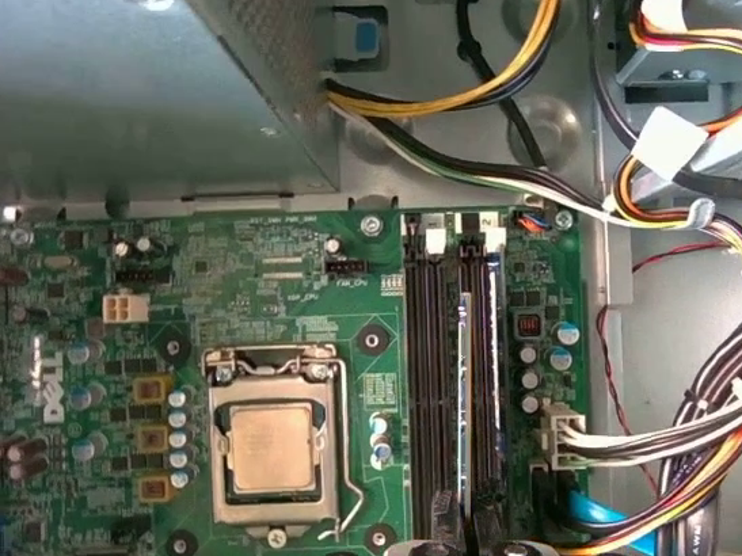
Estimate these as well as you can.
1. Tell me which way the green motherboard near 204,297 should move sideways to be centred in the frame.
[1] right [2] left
1
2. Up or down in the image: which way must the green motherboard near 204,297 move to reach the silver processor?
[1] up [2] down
2
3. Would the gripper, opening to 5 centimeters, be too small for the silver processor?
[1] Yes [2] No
2
